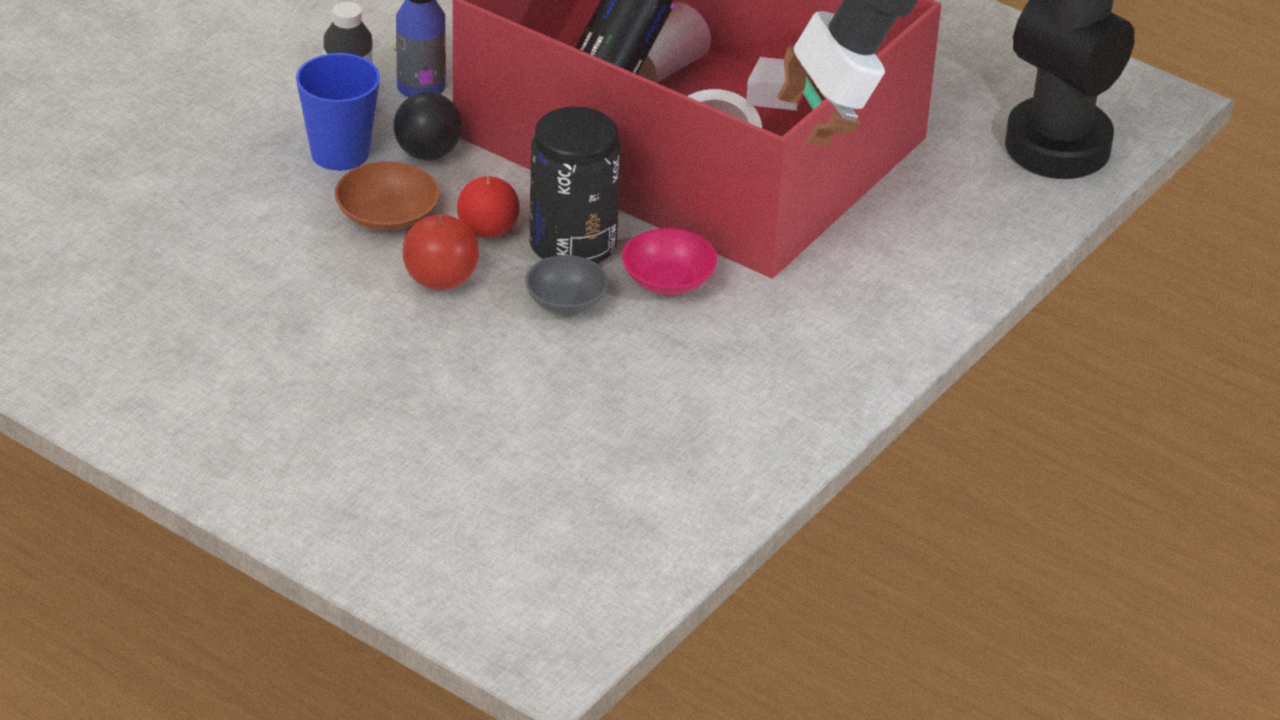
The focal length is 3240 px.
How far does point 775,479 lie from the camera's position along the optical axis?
3.007 metres

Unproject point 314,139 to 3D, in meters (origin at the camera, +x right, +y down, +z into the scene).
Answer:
(-0.334, -0.226, 3.326)

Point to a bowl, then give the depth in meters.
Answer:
(386, 195), 3.310 meters

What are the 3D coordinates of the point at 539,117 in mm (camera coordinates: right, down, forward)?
(-103, -247, 3309)

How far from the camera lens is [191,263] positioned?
3220mm

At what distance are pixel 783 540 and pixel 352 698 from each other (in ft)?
3.684

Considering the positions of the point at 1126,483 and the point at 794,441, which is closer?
the point at 794,441

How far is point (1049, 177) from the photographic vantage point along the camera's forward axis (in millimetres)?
3380

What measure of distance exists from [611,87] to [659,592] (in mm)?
587

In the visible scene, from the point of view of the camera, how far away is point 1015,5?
16.989ft

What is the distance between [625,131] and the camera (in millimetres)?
3247

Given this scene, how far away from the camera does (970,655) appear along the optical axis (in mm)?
4056

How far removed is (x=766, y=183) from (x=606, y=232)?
17.1cm

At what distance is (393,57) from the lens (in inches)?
138.01

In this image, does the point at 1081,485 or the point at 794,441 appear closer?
the point at 794,441

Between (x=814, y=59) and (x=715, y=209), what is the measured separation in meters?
0.298

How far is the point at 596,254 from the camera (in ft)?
10.586

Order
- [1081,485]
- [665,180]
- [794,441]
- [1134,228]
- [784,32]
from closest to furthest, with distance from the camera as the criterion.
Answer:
1. [794,441]
2. [665,180]
3. [784,32]
4. [1081,485]
5. [1134,228]
